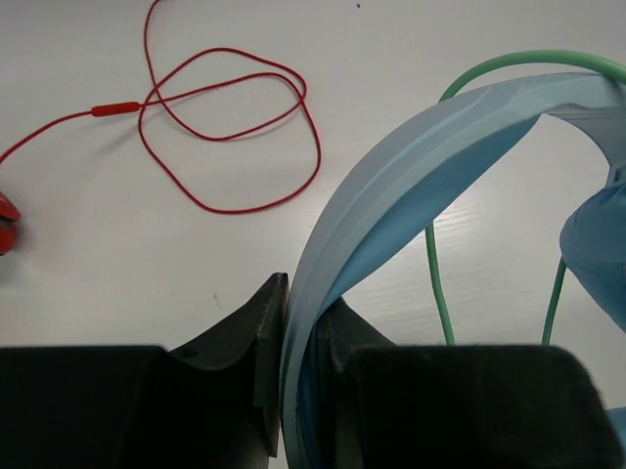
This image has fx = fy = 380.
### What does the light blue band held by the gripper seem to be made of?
It seems to be made of a soft, smooth fabric.

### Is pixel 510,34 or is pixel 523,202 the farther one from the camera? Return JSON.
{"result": "pixel 510,34"}

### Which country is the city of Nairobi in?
Kenya

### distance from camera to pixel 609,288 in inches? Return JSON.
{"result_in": 5.9}

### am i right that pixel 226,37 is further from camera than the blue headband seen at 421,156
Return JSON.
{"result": true}

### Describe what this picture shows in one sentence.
A dark gripper holds a light blue band above a pale surface, with a looped red cord and a green loop also in view.

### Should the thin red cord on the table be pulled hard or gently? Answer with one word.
Gently

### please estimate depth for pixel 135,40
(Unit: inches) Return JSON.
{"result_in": 15.8}

